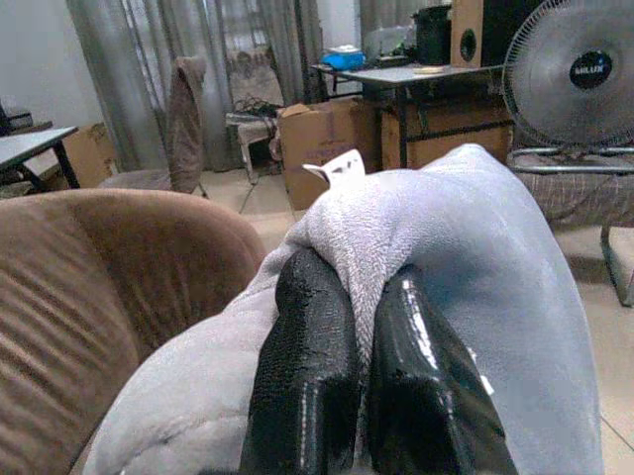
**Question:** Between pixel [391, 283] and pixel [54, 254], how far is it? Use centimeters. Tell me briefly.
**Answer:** About 74.1cm.

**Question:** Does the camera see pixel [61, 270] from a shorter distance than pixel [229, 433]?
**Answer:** Nope

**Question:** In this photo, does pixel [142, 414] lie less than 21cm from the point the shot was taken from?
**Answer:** Yep

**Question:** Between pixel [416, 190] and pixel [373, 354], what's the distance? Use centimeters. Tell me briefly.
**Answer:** Just about 4.8cm.

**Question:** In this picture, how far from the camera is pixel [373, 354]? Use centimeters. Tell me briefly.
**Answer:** About 6.6cm from the camera.

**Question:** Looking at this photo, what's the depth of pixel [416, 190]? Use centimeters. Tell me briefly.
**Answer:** It's about 9.9cm away.

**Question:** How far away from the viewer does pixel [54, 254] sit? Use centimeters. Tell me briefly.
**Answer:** It's 66.4cm away.

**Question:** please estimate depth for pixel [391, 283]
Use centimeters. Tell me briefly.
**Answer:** That's 7.5cm.

